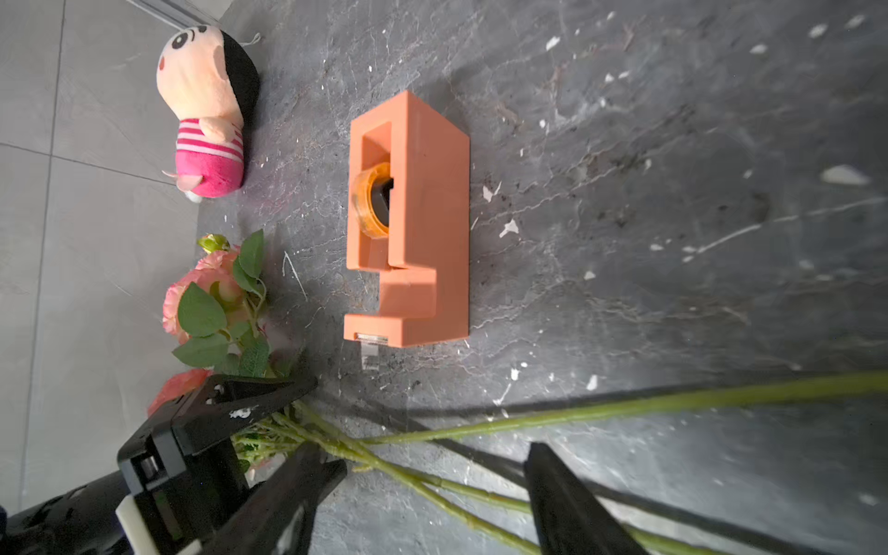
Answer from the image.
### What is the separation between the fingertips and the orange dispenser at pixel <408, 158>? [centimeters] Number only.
11.3

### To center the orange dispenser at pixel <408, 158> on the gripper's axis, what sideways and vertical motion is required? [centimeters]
1.1 to the left / 7.0 up

